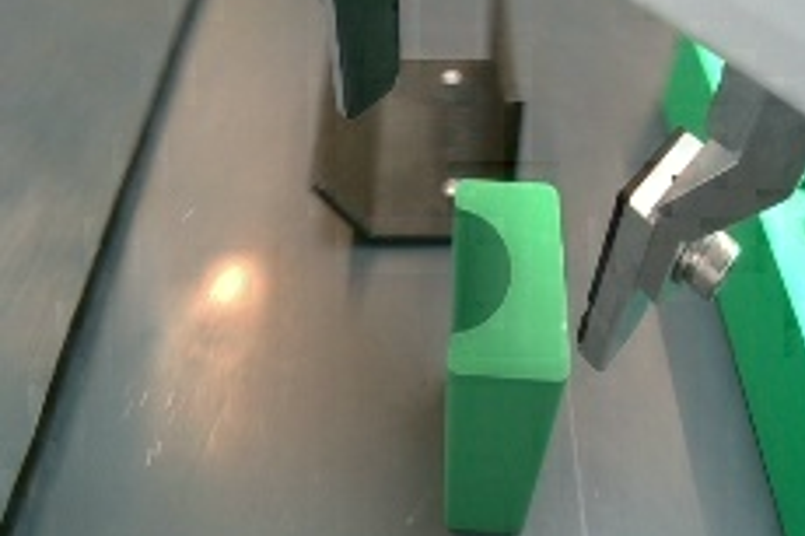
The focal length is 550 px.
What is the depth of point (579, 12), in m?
0.409
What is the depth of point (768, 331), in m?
0.246
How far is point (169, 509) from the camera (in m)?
0.241
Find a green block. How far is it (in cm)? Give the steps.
Pixel: (509, 352)
Endpoints: (448, 354), (567, 359)
Size in pixels = sqrt((567 - 448)^2 + (359 - 354)^2) = 119 px
Actual size: about 3.4 cm
Distance = focal length * actual size / size in pixels = 550 * 3.4 / 119 = 15.7 cm
